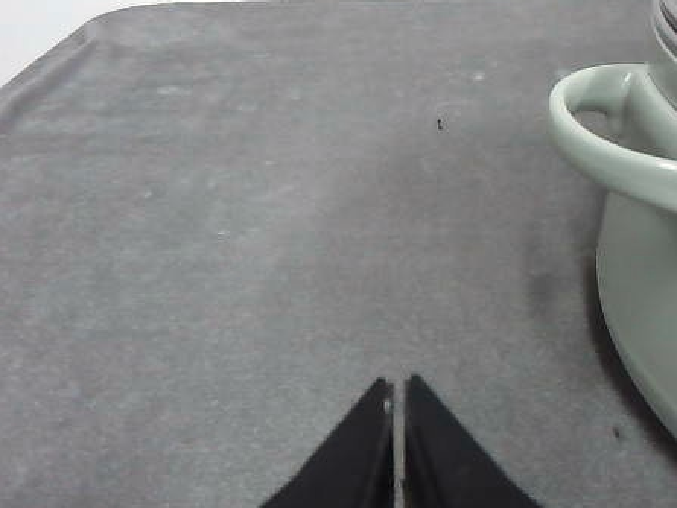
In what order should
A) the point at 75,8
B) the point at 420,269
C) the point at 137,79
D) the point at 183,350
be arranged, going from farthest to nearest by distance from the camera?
the point at 75,8 > the point at 137,79 > the point at 420,269 > the point at 183,350

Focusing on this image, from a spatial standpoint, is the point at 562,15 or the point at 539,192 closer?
the point at 539,192

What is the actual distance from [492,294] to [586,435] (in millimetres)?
87

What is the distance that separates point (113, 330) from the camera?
1.083 ft

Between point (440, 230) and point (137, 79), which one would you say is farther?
point (137, 79)

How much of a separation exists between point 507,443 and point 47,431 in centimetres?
17.8

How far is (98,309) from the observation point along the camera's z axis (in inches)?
13.54

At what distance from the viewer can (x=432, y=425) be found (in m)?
0.107

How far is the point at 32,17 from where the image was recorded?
759 mm

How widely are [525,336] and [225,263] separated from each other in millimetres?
157

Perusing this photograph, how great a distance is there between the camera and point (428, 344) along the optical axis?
30.1 cm

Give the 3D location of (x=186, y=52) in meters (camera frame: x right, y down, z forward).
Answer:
(-0.136, -0.182, 0.634)

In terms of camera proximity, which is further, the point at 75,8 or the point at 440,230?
the point at 75,8

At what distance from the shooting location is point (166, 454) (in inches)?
10.66

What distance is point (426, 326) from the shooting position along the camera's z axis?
310 millimetres

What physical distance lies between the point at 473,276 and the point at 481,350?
5.2 centimetres

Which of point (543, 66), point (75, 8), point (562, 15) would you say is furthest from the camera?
point (75, 8)

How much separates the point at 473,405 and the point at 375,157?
0.693ft

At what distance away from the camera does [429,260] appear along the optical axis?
0.348 m

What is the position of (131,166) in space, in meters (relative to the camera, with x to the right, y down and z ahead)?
(-0.132, -0.057, 0.459)

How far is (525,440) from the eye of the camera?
25.5 cm

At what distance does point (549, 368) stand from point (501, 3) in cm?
50.4

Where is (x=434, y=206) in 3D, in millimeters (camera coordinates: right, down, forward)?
(54, -27, 388)
